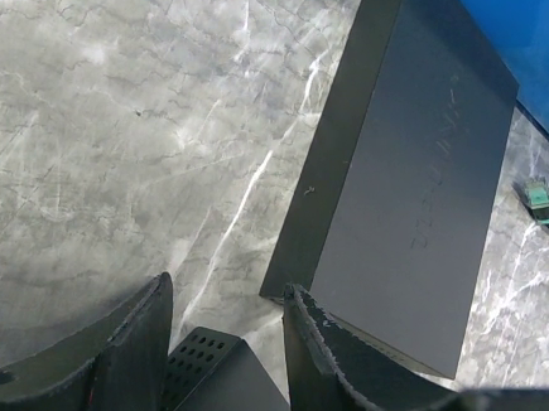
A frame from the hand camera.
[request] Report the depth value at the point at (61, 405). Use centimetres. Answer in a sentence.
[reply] The point at (61, 405) has a depth from the camera of 6.1 centimetres.
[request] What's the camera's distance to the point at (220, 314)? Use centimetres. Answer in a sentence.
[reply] The z-distance from the camera to the point at (220, 314) is 16.8 centimetres.
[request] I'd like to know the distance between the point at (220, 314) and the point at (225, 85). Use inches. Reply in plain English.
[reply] Straight-line distance, the point at (220, 314) to the point at (225, 85): 3.2 inches.
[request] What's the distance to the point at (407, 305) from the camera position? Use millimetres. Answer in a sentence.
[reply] The distance from the camera to the point at (407, 305) is 195 millimetres.
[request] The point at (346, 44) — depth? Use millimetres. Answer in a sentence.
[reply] The distance from the camera to the point at (346, 44) is 217 millimetres.
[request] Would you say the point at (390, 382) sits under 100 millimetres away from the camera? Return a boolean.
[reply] True
